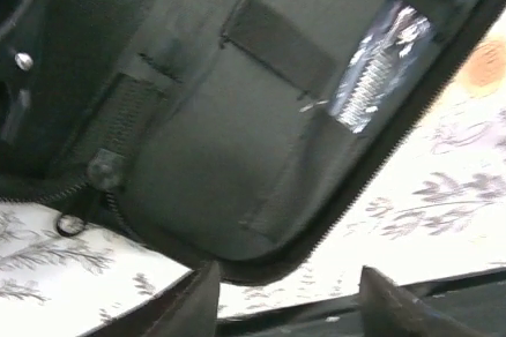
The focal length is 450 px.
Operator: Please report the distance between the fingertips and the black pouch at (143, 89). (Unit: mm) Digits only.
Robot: 75
